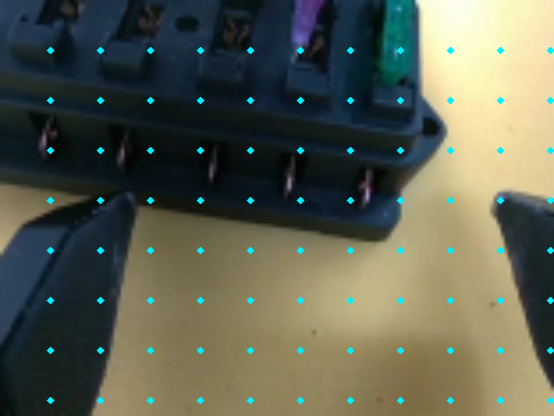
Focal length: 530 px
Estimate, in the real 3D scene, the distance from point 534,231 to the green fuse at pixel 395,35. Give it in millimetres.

~41 millimetres

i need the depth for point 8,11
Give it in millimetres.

~94 millimetres

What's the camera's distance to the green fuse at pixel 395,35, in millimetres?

~95 millimetres

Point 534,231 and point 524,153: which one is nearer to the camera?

point 534,231

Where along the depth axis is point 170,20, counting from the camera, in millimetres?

~99 millimetres

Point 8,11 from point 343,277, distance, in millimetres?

~82 millimetres

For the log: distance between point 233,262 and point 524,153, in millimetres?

~74 millimetres

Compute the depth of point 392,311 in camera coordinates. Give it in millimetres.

~110 millimetres

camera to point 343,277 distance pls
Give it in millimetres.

~111 millimetres

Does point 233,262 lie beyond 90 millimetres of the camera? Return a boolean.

true

